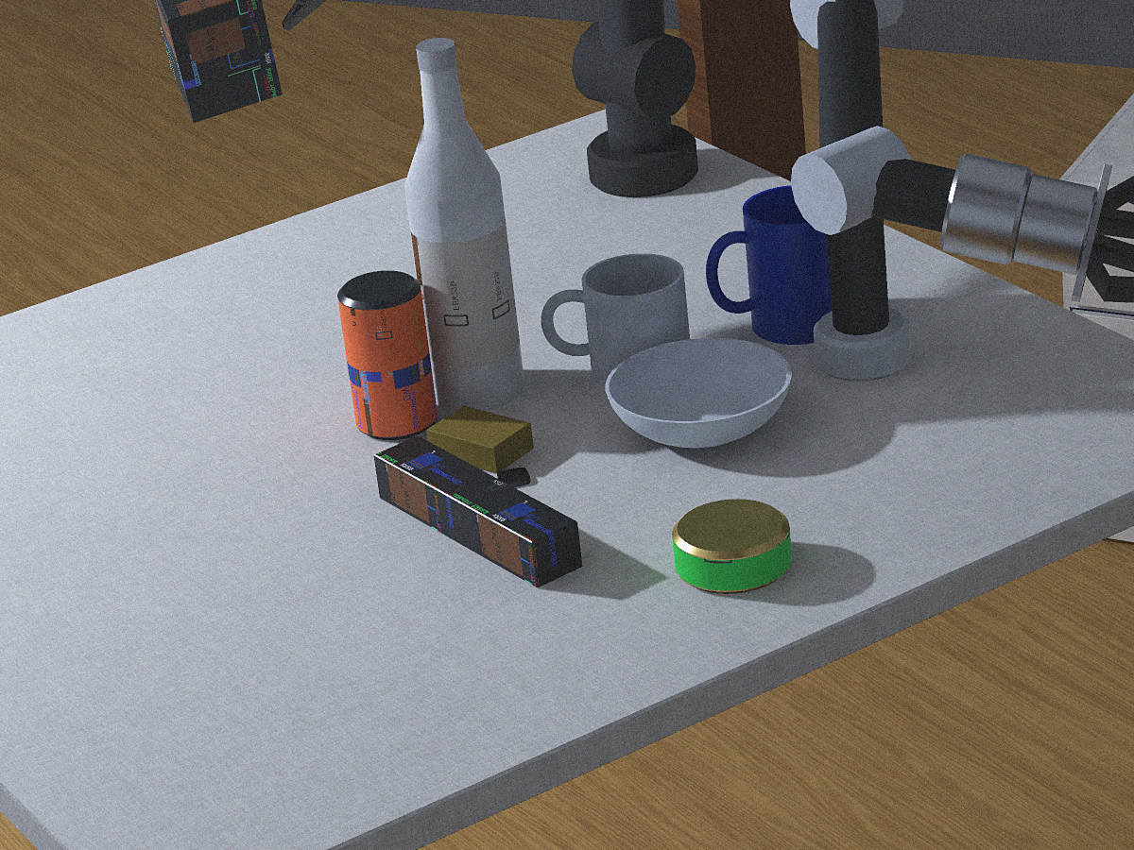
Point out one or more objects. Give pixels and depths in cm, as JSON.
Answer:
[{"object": "can", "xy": [387, 354], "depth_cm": 260.0}]

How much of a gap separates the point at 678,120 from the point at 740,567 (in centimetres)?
325.8

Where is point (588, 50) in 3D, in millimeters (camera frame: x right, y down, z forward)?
(19, -339, 3002)

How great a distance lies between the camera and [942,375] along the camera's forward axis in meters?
2.644

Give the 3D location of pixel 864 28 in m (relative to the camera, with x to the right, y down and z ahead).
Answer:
(0.220, -0.294, 2.458)

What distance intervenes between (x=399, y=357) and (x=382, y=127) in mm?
3095

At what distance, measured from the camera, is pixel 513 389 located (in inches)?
105.38

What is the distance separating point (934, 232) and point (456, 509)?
269.6 cm

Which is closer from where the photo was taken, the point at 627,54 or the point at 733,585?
the point at 733,585

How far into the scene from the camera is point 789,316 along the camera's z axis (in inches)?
106.64

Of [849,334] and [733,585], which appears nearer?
[733,585]

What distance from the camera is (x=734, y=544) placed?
93.10 inches

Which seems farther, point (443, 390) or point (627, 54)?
point (627, 54)

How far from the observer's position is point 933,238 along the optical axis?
503.7 centimetres

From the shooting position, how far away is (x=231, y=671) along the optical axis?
7.700 feet

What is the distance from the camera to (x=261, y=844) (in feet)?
7.049

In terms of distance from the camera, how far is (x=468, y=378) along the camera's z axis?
2656 millimetres

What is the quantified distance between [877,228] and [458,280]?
0.332m
